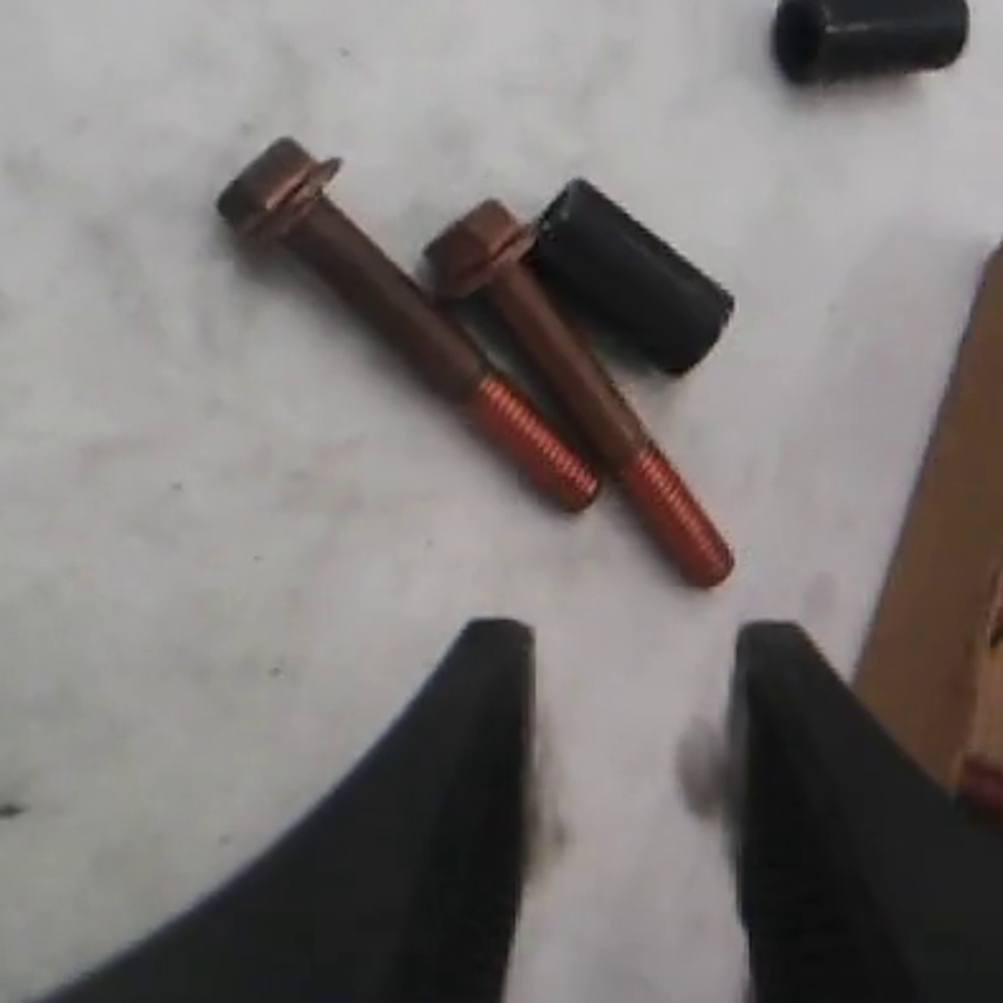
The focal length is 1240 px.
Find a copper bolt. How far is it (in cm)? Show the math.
Pixel: (478, 252)
Endpoints: (452, 224), (719, 533)
Size in the image = sqrt((719 - 452)^2 + (533 - 224)^2) = 408 px
Real size: about 6.8 cm
Depth = focal length * real size / size in the image = 1240 * 6.8 / 408 = 20.7 cm
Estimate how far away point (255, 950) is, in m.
0.066
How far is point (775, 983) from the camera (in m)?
0.099
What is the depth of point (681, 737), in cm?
20.8
